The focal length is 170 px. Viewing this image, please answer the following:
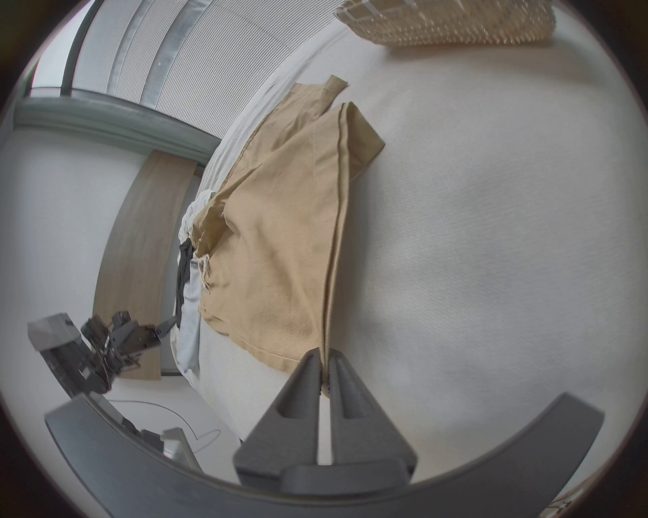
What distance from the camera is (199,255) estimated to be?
1.212 feet

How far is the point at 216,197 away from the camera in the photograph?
24.2 centimetres

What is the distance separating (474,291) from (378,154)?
0.108m

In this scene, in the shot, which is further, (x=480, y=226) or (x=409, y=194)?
(x=409, y=194)

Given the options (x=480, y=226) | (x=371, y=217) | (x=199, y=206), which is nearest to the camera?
(x=480, y=226)

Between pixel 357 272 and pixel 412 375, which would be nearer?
pixel 412 375

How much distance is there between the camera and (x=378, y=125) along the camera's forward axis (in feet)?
0.379

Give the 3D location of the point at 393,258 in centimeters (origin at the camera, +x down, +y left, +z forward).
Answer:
(0.0, -4.1, 9.8)

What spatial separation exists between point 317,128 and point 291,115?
0.184 meters

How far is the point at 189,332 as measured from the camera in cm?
41.1

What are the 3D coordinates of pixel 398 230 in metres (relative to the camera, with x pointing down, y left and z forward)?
(-0.017, -0.044, 0.098)

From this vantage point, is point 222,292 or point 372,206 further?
point 222,292

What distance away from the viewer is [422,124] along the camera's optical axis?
0.089 metres

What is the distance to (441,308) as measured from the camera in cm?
7.5

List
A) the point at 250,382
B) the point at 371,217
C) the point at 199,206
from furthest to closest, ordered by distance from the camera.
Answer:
the point at 199,206 > the point at 250,382 > the point at 371,217

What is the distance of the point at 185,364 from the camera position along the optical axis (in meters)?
0.357

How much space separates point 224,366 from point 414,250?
0.325m

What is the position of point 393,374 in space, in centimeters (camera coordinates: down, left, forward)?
(6.6, -4.0, 8.4)

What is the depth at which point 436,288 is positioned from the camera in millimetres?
78

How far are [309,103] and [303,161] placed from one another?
153 millimetres

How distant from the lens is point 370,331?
0.326ft

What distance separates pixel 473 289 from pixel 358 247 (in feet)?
0.236

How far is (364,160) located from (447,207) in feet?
0.227
